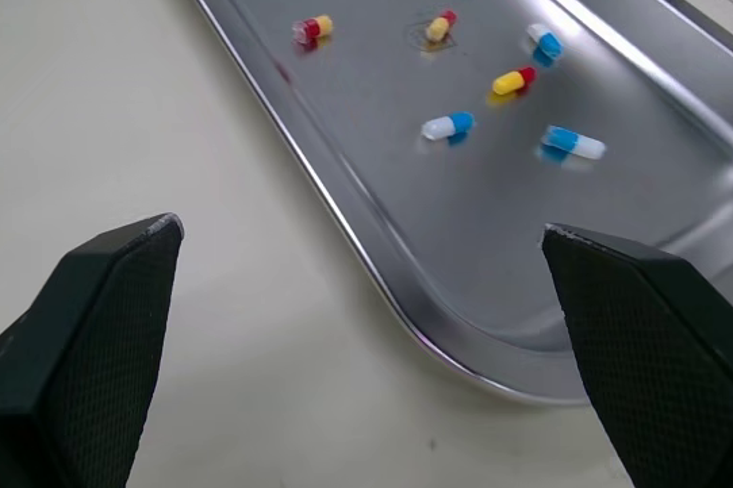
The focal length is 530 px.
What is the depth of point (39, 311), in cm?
6.4
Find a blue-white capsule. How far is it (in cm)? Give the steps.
Location: (556, 137)
Opposite edges: (546, 133), (603, 152)
Apparent size = sqrt((603 - 546)^2 + (152 - 133)^2) = 60 px
True size ≈ 2.4 cm
Depth = focal length * true size / apparent size = 530 * 2.4 / 60 = 21.2 cm
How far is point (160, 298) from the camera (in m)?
0.088
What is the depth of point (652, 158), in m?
0.214
